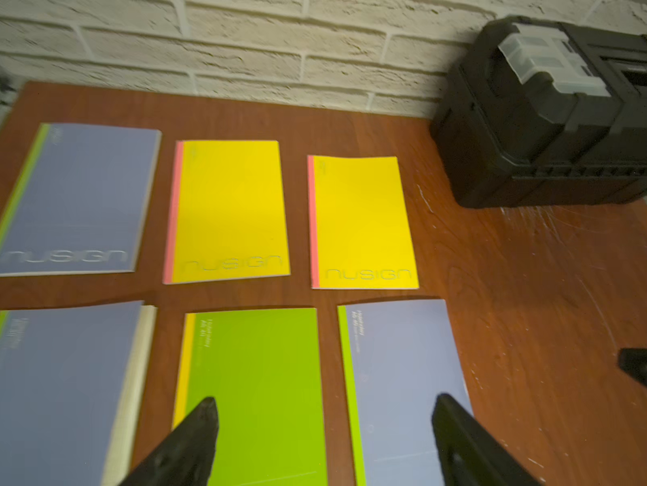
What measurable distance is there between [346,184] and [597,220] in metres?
0.46

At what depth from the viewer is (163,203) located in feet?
1.21

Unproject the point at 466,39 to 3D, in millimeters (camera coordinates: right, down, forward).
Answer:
(240, -318, 451)

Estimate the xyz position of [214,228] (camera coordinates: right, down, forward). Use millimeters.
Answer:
(-144, -18, 363)

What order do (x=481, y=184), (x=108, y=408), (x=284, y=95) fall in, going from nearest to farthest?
(x=108, y=408)
(x=481, y=184)
(x=284, y=95)

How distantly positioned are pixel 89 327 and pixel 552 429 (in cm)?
54.3

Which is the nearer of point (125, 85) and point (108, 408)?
point (108, 408)

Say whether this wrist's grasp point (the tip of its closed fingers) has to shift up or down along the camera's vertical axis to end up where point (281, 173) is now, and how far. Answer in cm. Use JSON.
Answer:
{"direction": "up", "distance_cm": 15.0}

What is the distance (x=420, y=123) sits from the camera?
1.688 feet

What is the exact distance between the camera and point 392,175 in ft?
1.47

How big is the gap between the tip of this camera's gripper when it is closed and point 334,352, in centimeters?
23.5

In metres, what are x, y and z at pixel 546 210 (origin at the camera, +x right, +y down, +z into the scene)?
(0.395, -0.053, 0.467)

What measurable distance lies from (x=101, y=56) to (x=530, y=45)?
0.62 metres

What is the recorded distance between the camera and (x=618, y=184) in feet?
1.39

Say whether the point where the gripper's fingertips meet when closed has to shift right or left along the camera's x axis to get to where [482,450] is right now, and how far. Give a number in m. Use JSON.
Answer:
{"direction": "right", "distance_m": 0.037}

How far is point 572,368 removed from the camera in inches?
13.86

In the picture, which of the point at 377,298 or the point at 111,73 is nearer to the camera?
the point at 377,298

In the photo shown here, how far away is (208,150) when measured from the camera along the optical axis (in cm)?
41.6

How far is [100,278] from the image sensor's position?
0.32 meters

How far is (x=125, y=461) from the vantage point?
25.3cm

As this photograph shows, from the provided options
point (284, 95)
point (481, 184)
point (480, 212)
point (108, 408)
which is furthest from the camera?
point (284, 95)

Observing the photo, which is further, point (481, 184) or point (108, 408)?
point (481, 184)

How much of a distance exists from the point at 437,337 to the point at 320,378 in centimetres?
15.6

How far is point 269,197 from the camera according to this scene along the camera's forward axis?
0.40 metres

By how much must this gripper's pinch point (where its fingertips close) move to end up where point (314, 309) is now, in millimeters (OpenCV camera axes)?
(-13, 25, 240)

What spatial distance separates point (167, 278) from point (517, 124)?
462 mm

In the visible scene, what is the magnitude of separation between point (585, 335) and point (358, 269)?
1.114 ft
